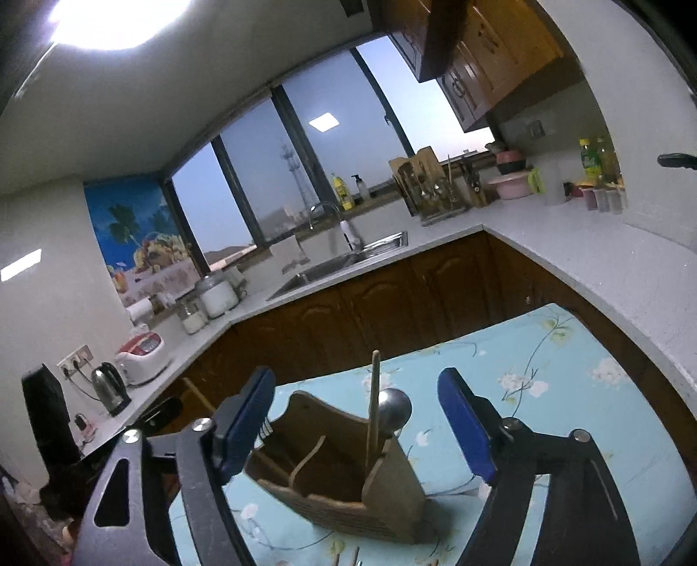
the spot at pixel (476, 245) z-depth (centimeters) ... 107.0
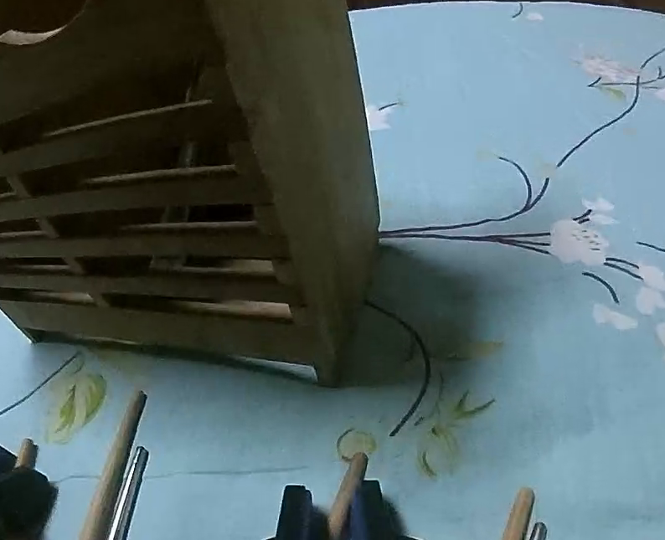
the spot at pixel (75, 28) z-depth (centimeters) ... 8.0
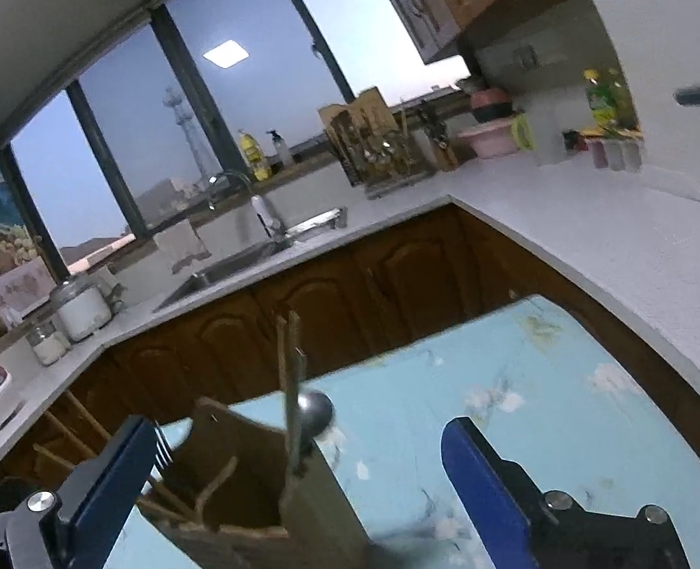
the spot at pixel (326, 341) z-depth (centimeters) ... 136.1
